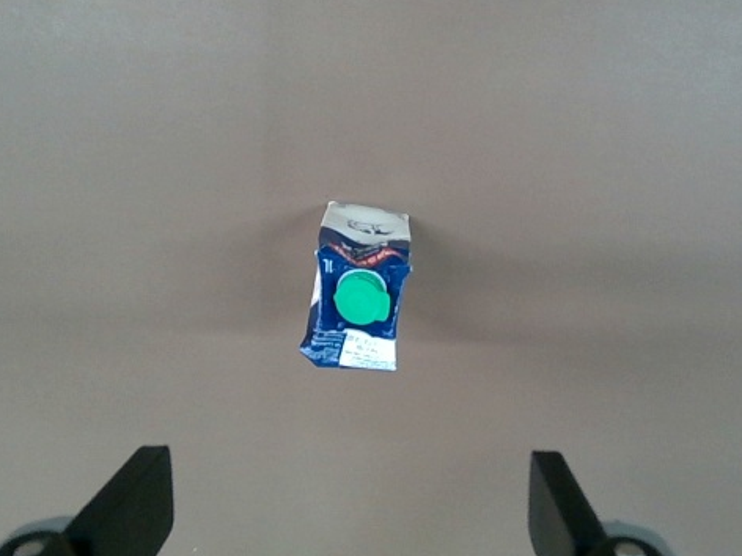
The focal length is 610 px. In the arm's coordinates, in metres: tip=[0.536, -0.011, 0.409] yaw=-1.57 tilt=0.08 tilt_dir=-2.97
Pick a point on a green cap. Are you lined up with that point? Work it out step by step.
Green cap: at (359, 297)
Spot straight below the gripper: (371, 264)
Gap right in the image ≈ -0.007 m
Gap up in the image ≈ -0.017 m
Image right, in the arm's axes = (cos(yaw), sin(yaw)) = (cos(-1.57), sin(-1.57)) = (0.001, -1.000)
Image up, in the arm's axes = (-sin(yaw), cos(yaw)) = (1.000, 0.001)
Move = gap right × image right + gap up × image up = -0.007 × (0.001, -1.000) + (-0.017) × (1.000, 0.001) = (-0.017, 0.007) m
Goal = tip + move = (0.536, -0.011) + (-0.017, 0.007) = (0.519, -0.004) m
Distance to move = √((-0.017)² + 0.007²) = 0.018 m
Lined up (within 0.02 m)? 0.018 < 0.02, so yes
